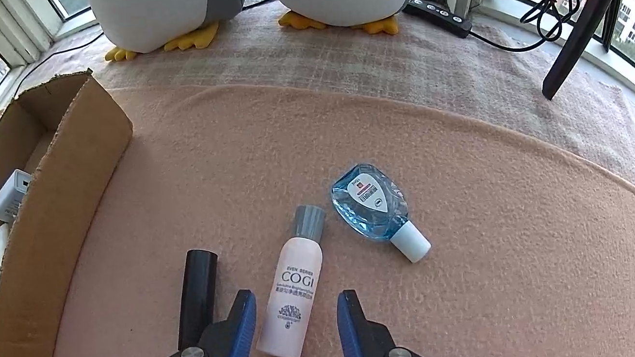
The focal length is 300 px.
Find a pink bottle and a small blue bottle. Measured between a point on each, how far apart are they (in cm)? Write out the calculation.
Pink bottle: at (292, 295), depth ~ 12.5 cm
Small blue bottle: at (365, 196), depth ~ 13.9 cm
Offset across the image ~ 5.5 cm
Depth offset = 13.9 - 12.5 = 1.4 cm
Total distance = sqrt(offset across the image**2 + depth offset**2) = sqrt(5.5**2 + 1.4**2) = 5.7 cm
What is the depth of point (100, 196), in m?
0.18
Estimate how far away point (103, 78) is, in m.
0.26
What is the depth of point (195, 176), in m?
0.18
